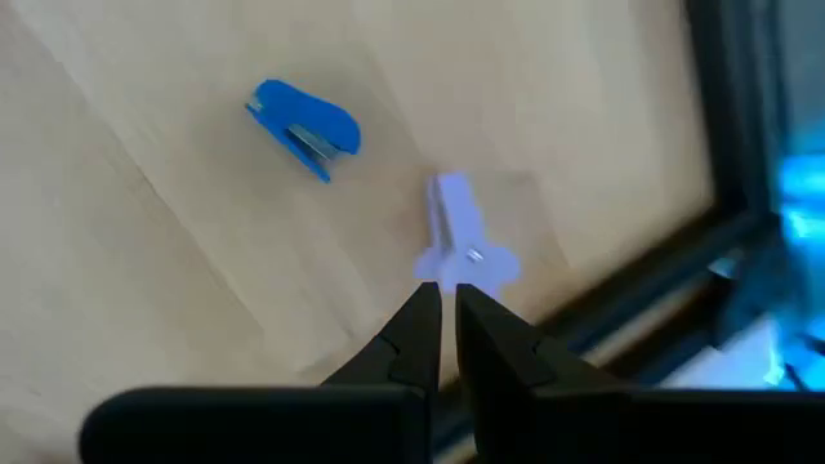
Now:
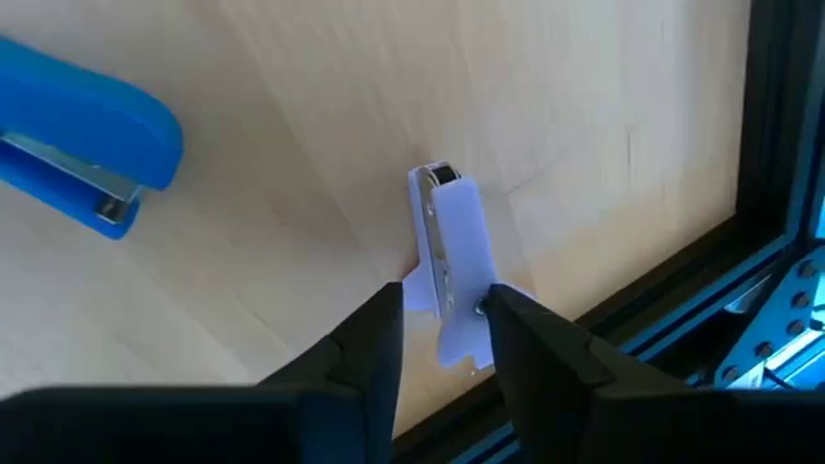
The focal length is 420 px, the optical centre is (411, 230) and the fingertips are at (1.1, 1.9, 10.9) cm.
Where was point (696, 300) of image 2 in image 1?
[692, 264]
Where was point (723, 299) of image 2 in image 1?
[715, 266]
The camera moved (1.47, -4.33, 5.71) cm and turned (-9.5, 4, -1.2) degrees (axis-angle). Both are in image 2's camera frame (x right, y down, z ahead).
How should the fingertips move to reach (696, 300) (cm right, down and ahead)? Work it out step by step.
In image 1: (692, 264)
Lens distortion: small
Corrected for the turn = (692, 264) rotated by (9.5, -4, 1.2) degrees = (651, 200)
Parallax in y = 200 - 300 = -100 px
Pixels from centre = 200 - 230 = -30 px
Depth = (focal length · move down - pixels from centre · move ahead) / parallax = (420 · (-4.33) - (-30) · 5.71) / (-100) = (-1818.6 - (-171.3)) / (-100) = -1647.3 / (-100) = 16.5 cm
Right of the camera = (x - centre x) · depth / focal length = (696 - 411) · 16.5 / 420 = 11.2 cm
Down from the camera = (y - centre y) · depth / focal length = (300 - 230) · 16.5 / 420 = 2.8 cm
From the fingertips = (right, down, depth) - fingertips = (11.2, 2.8, 16.5) - (1.1, 1.9, 10.9) = (10.1, 0.9, 5.6) cm
Would closing now pinch that exact spot? no
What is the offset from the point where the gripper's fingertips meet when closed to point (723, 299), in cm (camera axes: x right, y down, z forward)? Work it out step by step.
In image 1: (715, 266)
Lens distortion: small
Corrected for the turn = (715, 266) rotated by (9.5, -4, 1.2) degrees = (672, 202)
Parallax in y = 202 - 299 = -97 px
Pixels from centre = 202 - 230 = -28 px
Depth = (focal length · move down - pixels from centre · move ahead) / parallax = (420 · (-4.33) - (-28) · 5.71) / (-97) = (-1818.6 - (-159.88)) / (-97) = -1658.72 / (-97) = 17.1 cm
Right of the camera ≈ 12.9 cm
Down from the camera ≈ 2.9 cm
From the fingertips = (right, down, depth) - fingertips = (12.9, 2.9, 17.1) - (1.1, 1.9, 10.9) = (11.8, 1.0, 6.2) cm
Would closing now pinch that exact spot? no
